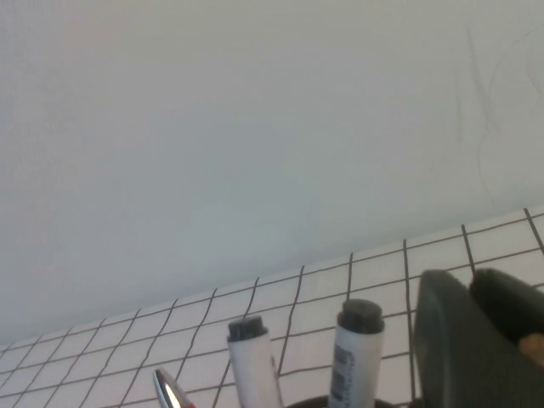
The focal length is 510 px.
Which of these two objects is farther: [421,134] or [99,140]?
[99,140]

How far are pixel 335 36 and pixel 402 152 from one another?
0.109m

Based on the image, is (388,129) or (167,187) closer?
(388,129)

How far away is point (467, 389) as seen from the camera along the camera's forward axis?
6.8cm

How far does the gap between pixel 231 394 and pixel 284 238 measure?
0.160 metres

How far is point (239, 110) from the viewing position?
17.20 inches

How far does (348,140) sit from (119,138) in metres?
0.208

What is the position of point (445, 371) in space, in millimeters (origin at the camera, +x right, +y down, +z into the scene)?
(26, 23, 74)

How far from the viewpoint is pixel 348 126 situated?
425mm

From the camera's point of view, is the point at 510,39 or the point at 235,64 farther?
the point at 235,64

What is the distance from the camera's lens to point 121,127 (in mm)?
467

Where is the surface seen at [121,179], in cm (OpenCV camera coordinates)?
(-13.8, -2.9, 49.5)

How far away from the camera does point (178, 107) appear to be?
447mm

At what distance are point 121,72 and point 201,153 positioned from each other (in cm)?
9.5

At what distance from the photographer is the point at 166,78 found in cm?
43.6

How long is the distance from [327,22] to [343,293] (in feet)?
0.712

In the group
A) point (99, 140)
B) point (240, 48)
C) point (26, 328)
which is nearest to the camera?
point (240, 48)

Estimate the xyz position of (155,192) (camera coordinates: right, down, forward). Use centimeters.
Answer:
(-10.6, -1.7, 49.4)

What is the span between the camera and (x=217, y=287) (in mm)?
537

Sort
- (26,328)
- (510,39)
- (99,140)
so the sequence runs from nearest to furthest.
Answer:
(510,39) < (99,140) < (26,328)

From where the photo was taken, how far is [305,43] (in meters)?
0.399

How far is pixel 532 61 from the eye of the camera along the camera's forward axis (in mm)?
375

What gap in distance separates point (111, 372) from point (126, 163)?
199 mm
